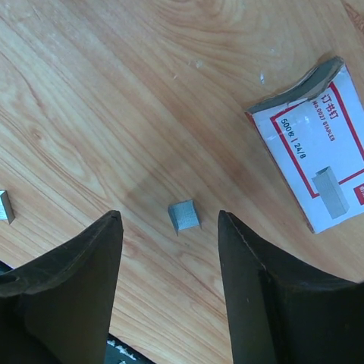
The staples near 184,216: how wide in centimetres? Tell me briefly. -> The estimated width of the staples near 184,216 is 1.4 centimetres.
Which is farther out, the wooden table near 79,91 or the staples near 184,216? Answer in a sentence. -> Given the wooden table near 79,91 and the staples near 184,216, the farther one from the lens is the staples.
